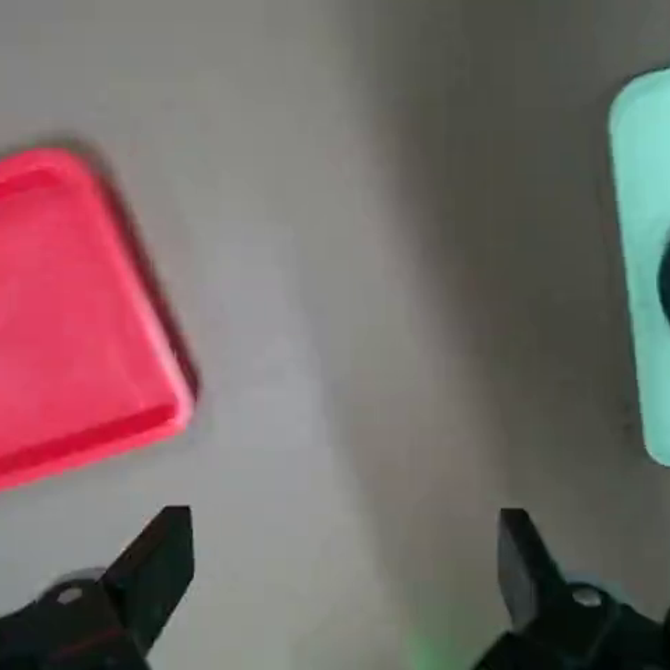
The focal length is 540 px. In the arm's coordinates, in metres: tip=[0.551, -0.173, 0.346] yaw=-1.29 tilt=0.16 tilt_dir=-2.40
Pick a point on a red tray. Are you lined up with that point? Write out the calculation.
Red tray: pixel (57, 376)
Where the gripper would land: (346, 297)
Gap right in the picture: about -0.263 m
Gap up in the picture: about -0.066 m
Picture right, in the arm's axes = (cos(yaw), sin(yaw)) = (cos(-1.29), sin(-1.29)) = (0.277, -0.961)
Picture up, in the arm's axes = (-sin(yaw), cos(yaw)) = (0.961, 0.277)
Move = gap right * picture right + gap up * picture up = -0.263 * (0.277, -0.961) + (-0.066) * (0.961, 0.277) = (-0.136, 0.234) m
Target = tip + move = (0.551, -0.173) + (-0.136, 0.234) = (0.415, 0.061) m
Distance to move = sqrt((-0.136)^2 + 0.234^2) = 0.271 m
Lined up (within 0.02 m)? 0.271 >= 0.02, so no
